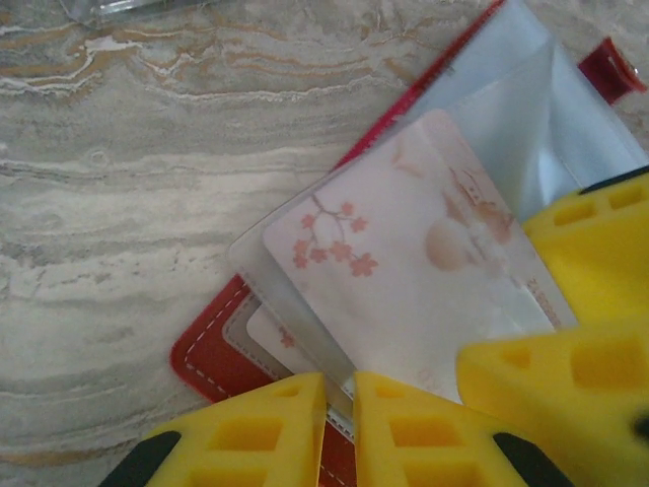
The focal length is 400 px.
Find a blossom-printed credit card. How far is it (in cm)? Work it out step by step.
Pixel: (407, 253)
Opposite edges: (328, 330), (509, 212)
Apparent size = √((509 − 328)² + (330 − 212)²) = 216 px
Physical size ≈ 5.4 cm
Depth = focal length × physical size ÷ apparent size = 400 × 5.4 ÷ 216 = 10.0 cm
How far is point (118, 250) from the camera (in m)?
0.085
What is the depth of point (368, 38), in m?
0.123
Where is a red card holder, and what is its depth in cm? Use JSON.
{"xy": [206, 360], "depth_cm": 8.8}
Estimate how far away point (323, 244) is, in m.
0.089
